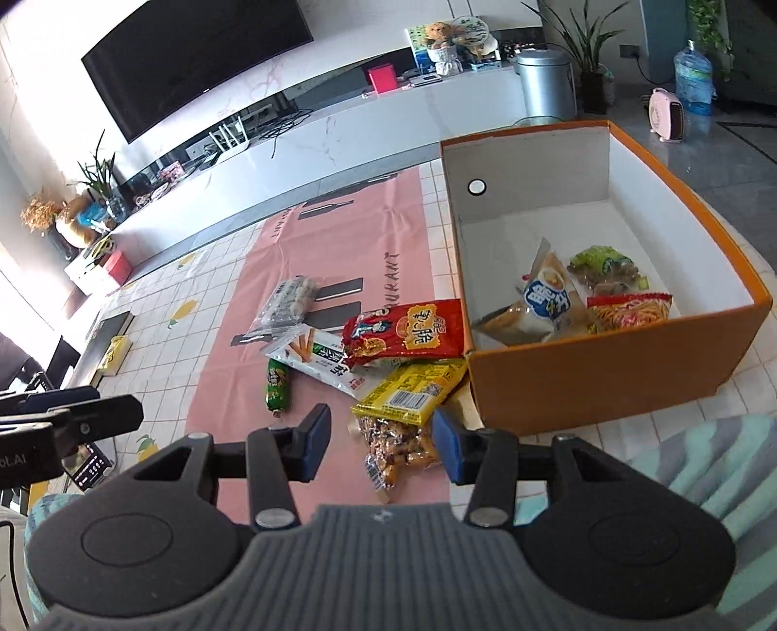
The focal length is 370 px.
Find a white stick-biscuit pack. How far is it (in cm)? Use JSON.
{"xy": [320, 357], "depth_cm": 34.2}
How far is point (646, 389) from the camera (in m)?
0.198
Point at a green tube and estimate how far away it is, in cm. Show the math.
Pixel: (278, 385)
Endpoints: (278, 361), (278, 417)
Size in pixels = 417 - 361 = 56 px
Actual size ≈ 5.6 cm
Depth = focal length × actual size / size in pixels = 370 × 5.6 / 56 = 37.0 cm
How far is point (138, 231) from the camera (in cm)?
177.7
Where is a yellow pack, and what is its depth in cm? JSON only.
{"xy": [413, 393], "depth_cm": 26.5}
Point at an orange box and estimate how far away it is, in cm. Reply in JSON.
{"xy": [602, 368], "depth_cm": 18.2}
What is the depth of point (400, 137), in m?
1.579
